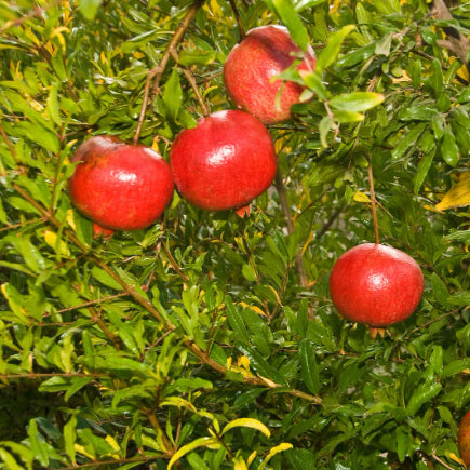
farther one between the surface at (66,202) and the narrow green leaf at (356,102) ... the surface at (66,202)
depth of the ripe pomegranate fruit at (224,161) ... 74.7 centimeters
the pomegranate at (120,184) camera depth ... 73.6 centimeters
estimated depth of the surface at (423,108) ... 83.3 centimeters
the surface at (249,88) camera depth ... 76.7 centimeters
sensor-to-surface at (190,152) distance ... 75.5 centimeters
